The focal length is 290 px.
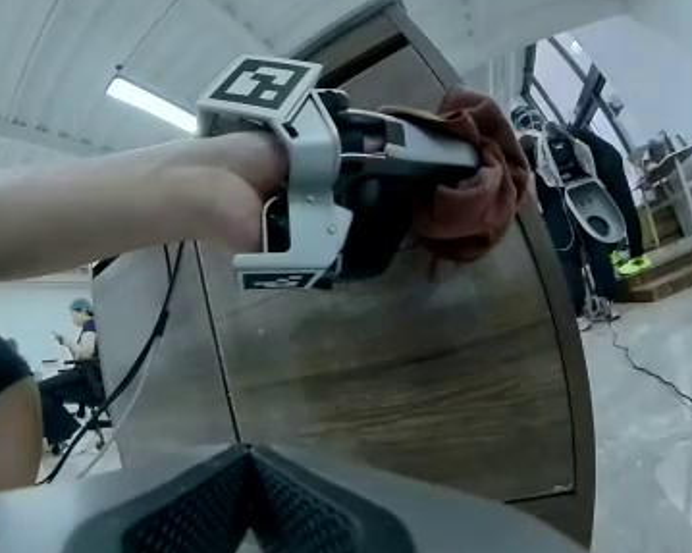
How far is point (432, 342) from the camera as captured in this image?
268 mm

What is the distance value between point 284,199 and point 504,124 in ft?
0.554

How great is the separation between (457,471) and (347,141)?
0.943 ft

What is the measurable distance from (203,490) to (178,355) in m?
0.397

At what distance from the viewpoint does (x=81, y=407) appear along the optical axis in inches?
52.69

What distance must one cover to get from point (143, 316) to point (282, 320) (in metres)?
0.304

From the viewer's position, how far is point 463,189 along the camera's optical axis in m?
0.192

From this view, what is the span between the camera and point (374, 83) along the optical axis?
0.307 meters

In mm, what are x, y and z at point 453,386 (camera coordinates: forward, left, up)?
(256, -100, -95)

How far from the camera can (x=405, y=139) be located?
18.4cm

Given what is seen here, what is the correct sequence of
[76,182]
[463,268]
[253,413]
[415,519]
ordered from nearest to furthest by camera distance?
[415,519], [76,182], [463,268], [253,413]

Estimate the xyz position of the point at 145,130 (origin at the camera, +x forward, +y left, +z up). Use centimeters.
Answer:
(239.1, 195.2, 160.4)

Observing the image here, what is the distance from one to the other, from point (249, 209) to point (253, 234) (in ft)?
0.049

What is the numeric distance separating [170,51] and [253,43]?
709 mm

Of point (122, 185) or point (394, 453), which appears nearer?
point (122, 185)

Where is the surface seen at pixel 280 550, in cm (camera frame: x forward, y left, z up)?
(7.3, 1.6, -9.3)

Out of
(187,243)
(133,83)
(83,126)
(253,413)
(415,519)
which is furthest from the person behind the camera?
(83,126)

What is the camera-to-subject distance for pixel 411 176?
19.7cm

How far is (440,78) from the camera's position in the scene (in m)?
0.279

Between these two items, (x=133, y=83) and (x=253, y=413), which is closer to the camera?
(x=253, y=413)

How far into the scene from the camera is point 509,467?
0.227m

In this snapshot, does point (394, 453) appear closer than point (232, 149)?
No

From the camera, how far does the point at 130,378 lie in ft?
1.420
